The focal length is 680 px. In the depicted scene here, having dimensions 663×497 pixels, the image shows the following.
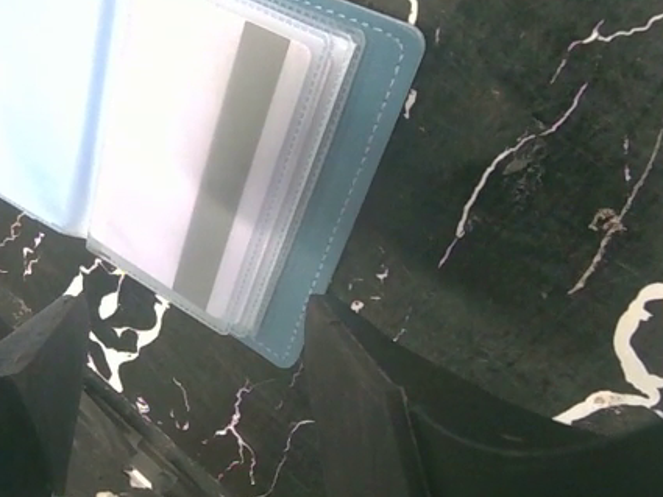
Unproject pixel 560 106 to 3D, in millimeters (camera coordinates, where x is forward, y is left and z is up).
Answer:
(151, -47, 30)

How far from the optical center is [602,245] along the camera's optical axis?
16.0 cm

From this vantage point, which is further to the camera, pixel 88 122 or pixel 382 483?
pixel 88 122

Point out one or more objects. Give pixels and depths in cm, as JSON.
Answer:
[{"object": "card holder", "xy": [167, 151], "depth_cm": 18.3}, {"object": "striped card", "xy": [212, 167], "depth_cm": 18.0}]

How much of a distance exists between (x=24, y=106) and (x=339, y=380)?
14.4 centimetres

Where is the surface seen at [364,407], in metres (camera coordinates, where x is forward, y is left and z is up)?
(0.098, -0.004, -0.022)

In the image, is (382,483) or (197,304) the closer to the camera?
(382,483)

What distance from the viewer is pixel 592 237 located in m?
0.160

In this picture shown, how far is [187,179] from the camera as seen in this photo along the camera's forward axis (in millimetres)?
185

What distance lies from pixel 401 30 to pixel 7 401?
11.2 centimetres

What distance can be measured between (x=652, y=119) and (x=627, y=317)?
45mm

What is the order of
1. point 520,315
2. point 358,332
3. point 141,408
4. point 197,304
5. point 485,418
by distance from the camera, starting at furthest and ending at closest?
point 141,408 > point 197,304 > point 520,315 > point 358,332 > point 485,418

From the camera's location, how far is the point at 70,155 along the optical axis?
198 mm

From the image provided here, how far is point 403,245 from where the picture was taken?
179mm

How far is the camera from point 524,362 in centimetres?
17.9

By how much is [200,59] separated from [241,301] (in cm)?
6.9

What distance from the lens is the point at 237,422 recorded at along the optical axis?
232 millimetres

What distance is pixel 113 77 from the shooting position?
0.594ft
